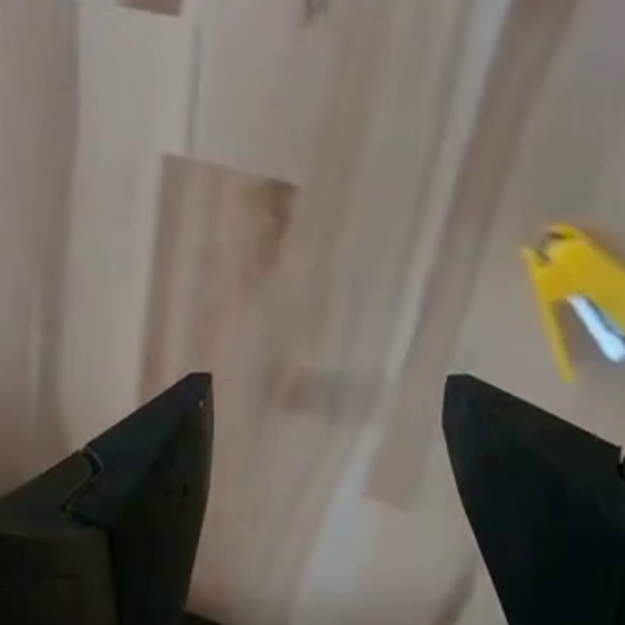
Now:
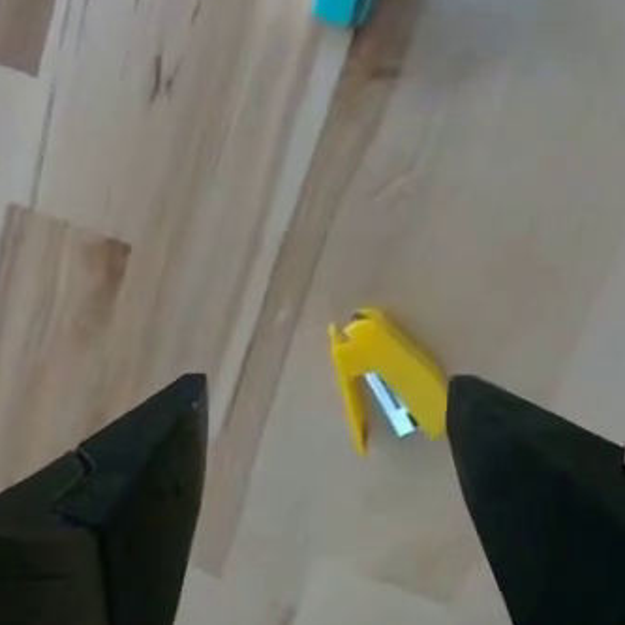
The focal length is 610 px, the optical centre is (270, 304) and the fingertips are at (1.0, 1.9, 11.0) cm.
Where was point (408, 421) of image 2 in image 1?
[622, 345]
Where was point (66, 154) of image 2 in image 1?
[219, 96]
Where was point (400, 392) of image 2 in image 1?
[611, 314]
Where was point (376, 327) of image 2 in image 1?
[580, 248]
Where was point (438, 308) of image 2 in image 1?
out of view
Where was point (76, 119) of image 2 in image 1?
[225, 56]
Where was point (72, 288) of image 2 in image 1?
[237, 233]
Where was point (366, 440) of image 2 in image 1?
[573, 366]
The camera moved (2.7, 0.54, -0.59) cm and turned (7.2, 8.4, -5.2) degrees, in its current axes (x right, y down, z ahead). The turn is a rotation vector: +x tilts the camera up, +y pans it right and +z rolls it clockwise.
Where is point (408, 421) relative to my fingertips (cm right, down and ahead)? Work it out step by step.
Same point in image 1: (622, 345)
Lens distortion: small
Without the rotation = (622, 345) rotated by (-7.2, -8.4, 5.2) degrees = (509, 444)
Parallax in x = 509 − 408 = 101 px
Pixels from centre = 509 − 270 = 239 px
Depth = (focal length × move right − pixels from centre × move ahead) / parallax = (610 × 2.7 − 239 × (-0.59)) / 101 = (1647 − (-141.01)) / 101 = 1788.01 / 101 = 17.7 cm
Right of the camera = (x − centre x) × depth / focal length = (408 − 270) × 17.7 / 610 = 4.0 cm
Down from the camera = (y − centre y) × depth / focal length = (421 − 304) × 17.7 / 610 = 3.4 cm
Offset = (right, down, depth) − fingertips = (4.0, 3.4, 17.7) − (1.0, 1.9, 11.0) = (3.0, 1.5, 6.7) cm
Between the fingers? no
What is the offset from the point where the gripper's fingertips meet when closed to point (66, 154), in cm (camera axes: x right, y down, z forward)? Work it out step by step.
Same point in image 1: (219, 96)
Lens distortion: small
Without the rotation = (219, 96) rotated by (-7.2, -8.4, 5.2) degrees = (146, 167)
Parallax in x = 146 − 66 = 80 px
Pixels from centre = 146 − 270 = -124 px
Depth = (focal length × move right − pixels from centre × move ahead) / parallax = (610 × 2.7 − (-124) × (-0.59)) / 80 = (1647 − 73.16) / 80 = 1573.84 / 80 = 19.7 cm
Right of the camera = (x − centre x) × depth / focal length = (66 − 270) × 19.7 / 610 = -6.6 cm
Down from the camera = (y − centre y) × depth / focal length = (154 − 304) × 19.7 / 610 = -4.8 cm
Offset = (right, down, depth) − fingertips = (-6.6, -4.8, 19.7) − (1.0, 1.9, 11.0) = (-7.6, -6.7, 8.7) cm
Between the fingers? no
